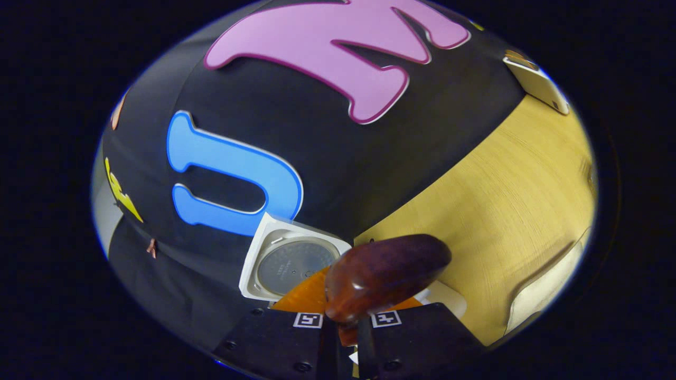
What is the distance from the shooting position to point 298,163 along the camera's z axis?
0.258 metres

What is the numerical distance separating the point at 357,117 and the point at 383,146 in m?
0.081

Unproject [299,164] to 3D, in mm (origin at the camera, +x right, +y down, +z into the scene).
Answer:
(-62, -54, 261)

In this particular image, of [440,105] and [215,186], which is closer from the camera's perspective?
[440,105]

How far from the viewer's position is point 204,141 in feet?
0.592

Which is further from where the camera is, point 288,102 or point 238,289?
point 238,289

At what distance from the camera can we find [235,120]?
0.176 meters

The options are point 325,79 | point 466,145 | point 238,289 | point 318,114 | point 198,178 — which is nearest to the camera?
point 325,79

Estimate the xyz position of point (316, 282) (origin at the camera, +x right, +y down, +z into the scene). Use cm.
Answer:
(-1.6, 6.9, 10.4)

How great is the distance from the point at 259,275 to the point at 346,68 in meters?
0.407

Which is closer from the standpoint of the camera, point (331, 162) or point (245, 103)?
point (245, 103)

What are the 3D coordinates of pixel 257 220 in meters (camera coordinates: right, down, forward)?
(-0.177, 0.064, 0.338)

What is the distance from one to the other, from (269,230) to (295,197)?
85mm

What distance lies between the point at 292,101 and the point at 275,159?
100 millimetres

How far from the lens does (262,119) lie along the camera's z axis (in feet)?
0.616

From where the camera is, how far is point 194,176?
0.221 meters

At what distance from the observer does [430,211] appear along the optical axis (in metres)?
0.450

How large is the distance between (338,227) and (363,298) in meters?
0.433

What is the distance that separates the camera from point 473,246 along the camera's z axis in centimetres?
28.8

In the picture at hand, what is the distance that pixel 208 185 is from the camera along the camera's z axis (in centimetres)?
24.6

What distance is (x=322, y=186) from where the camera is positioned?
0.311 metres

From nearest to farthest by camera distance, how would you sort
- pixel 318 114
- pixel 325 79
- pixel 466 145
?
1. pixel 325 79
2. pixel 318 114
3. pixel 466 145

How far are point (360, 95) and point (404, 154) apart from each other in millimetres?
157
